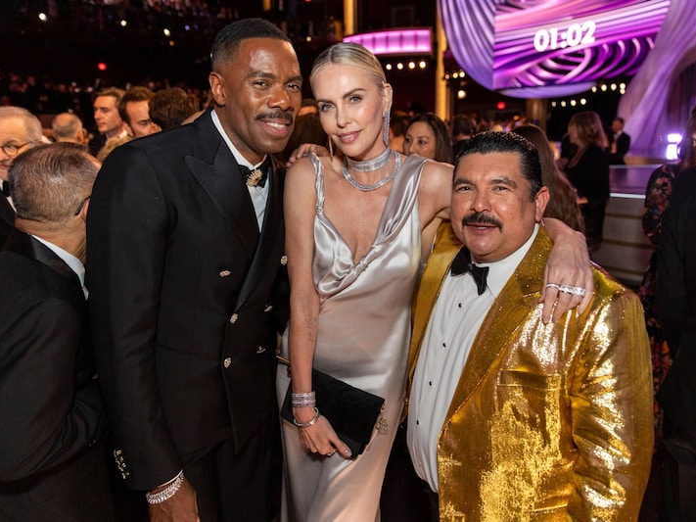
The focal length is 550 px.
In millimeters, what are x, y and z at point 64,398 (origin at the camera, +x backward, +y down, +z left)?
(-1443, 354, 734)

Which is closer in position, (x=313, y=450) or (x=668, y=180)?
(x=313, y=450)

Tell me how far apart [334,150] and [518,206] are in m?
0.82

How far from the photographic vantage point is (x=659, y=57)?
8473 millimetres

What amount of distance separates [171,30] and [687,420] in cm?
1693

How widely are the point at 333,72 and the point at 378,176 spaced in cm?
37

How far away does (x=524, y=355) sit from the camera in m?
1.42

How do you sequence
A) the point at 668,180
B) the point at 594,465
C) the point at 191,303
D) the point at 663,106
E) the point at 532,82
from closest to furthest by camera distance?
the point at 594,465, the point at 191,303, the point at 668,180, the point at 663,106, the point at 532,82

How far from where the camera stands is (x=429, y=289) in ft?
5.96

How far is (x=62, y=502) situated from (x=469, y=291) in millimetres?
1306

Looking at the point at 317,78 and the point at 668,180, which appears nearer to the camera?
the point at 317,78

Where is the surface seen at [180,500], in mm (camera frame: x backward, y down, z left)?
(-1608, 694, 484)

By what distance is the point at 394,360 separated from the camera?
1922 millimetres

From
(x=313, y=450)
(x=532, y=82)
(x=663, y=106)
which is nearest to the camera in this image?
(x=313, y=450)

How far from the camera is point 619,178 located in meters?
7.79

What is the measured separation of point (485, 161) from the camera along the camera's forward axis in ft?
4.88

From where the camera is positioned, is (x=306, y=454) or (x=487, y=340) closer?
(x=487, y=340)

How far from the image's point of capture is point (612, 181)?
7.58 meters

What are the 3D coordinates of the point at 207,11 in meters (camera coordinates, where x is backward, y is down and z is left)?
(-17.79, -8.00, 4.51)

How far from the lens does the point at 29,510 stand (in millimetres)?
1523

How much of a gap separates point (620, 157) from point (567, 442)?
8712mm

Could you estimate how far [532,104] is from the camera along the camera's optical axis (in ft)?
53.3

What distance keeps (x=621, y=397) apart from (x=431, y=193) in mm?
843
